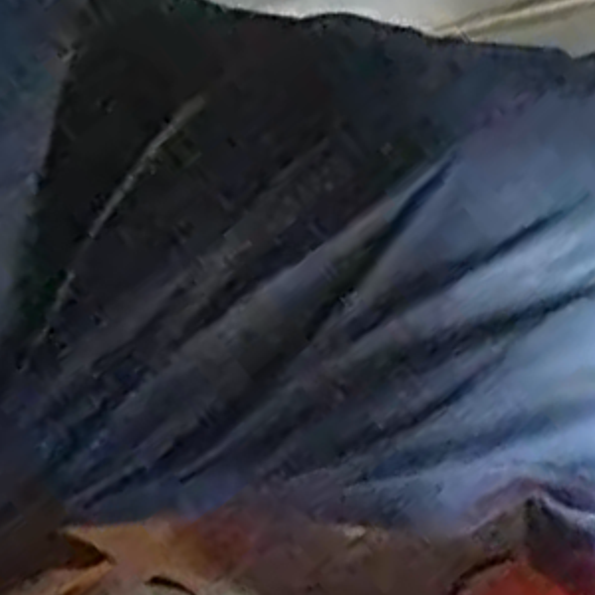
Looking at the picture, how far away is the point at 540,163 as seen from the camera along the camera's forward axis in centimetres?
44.4

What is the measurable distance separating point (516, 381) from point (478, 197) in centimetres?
6.6

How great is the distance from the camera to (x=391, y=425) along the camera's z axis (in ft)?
1.589

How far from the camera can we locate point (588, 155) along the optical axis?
1.420ft

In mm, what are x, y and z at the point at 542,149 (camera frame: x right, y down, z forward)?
(82, -50, 443)

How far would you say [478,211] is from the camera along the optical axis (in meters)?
0.458

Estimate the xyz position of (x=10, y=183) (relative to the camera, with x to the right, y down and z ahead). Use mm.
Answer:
(-85, -33, 408)

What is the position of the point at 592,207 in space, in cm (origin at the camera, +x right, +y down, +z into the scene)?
(9.8, -3.0, 43.4)

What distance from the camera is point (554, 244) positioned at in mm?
444

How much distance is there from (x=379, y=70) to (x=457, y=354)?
4.12 inches

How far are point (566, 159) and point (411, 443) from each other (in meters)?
0.119

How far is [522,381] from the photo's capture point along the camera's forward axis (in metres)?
0.462

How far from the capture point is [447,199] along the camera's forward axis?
462 mm

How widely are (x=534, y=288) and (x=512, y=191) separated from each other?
3.4 cm

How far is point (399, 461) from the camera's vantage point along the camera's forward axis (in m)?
0.485

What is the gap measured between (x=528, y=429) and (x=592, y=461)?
0.026 meters

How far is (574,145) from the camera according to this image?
1.430ft
